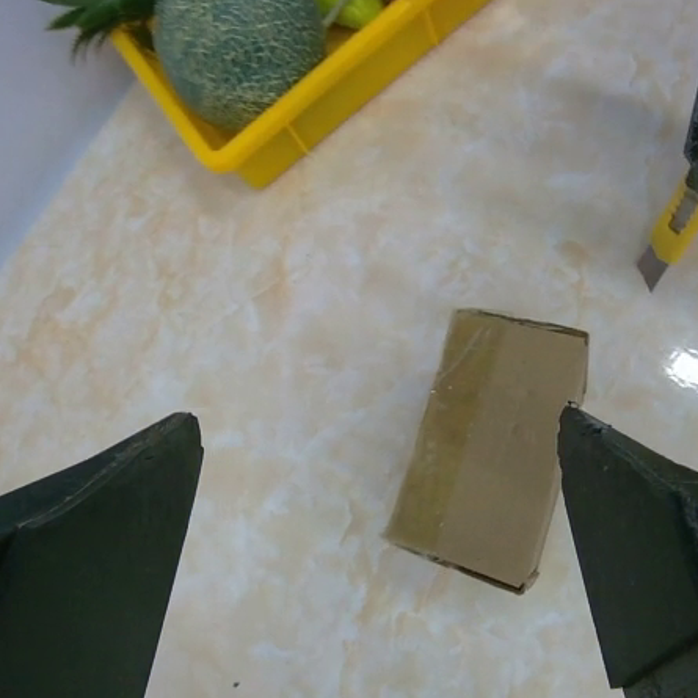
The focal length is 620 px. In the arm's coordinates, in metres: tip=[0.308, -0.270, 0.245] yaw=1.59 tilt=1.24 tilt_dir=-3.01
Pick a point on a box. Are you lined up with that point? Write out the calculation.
Box: at (480, 487)
Spot straight below the gripper: (470, 490)
Offset right in the image: about 0.005 m
Offset up in the image: about 0.001 m
Image right, in the arm's axes = (cos(yaw), sin(yaw)) = (cos(1.59), sin(1.59)) = (-0.019, 1.000)
Image up, in the arm's axes = (-sin(yaw), cos(yaw)) = (-1.000, -0.019)
Move = offset right * image right + offset up * image up = 0.005 * (-0.019, 1.000) + 0.001 * (-1.000, -0.019) = (-0.001, 0.005) m
Goal = tip + move = (0.308, -0.270) + (-0.001, 0.005) = (0.307, -0.265) m
Distance to move = sqrt((-0.001)^2 + 0.005^2) = 0.005 m
Lined up (within 0.02 m)? 0.005 < 0.02, so yes
